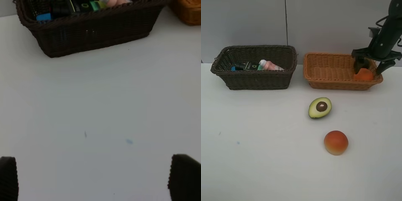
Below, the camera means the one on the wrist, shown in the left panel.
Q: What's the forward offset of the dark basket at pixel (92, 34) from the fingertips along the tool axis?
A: 15.5 inches.
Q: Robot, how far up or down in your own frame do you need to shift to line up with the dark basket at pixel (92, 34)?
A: Up 0.2 inches.
